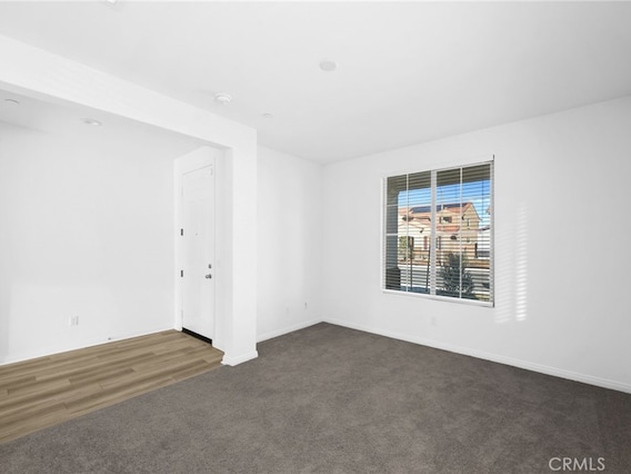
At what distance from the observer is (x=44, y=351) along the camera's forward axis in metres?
3.94

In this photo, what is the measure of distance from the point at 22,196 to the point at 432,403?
511cm

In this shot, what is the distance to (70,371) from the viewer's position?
3.48m

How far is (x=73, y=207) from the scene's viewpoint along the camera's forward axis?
4250 mm

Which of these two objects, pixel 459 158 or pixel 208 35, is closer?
pixel 208 35

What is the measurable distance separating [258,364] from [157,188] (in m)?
3.29

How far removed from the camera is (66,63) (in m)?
2.46

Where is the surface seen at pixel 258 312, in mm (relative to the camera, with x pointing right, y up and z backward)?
(-819, -1089, -4488)

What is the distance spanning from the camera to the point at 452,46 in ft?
7.03

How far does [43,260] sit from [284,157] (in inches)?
136

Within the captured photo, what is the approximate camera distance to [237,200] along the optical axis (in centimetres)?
371

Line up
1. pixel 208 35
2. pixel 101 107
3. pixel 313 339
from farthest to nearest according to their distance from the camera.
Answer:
pixel 313 339 → pixel 101 107 → pixel 208 35

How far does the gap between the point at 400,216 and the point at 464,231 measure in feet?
3.23

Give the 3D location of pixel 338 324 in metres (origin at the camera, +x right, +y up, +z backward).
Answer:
(0.40, -1.50, -5.25)

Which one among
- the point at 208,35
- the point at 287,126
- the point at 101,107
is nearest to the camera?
the point at 208,35

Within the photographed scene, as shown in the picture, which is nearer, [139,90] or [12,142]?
[139,90]

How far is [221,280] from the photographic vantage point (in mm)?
3841

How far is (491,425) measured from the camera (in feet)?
7.59

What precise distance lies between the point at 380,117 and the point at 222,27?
1.93 meters

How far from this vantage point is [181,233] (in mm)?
5088

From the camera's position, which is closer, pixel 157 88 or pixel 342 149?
pixel 157 88

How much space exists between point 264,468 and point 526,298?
3.15 m

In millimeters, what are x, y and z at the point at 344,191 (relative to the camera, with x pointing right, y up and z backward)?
(515, 768, -5217)
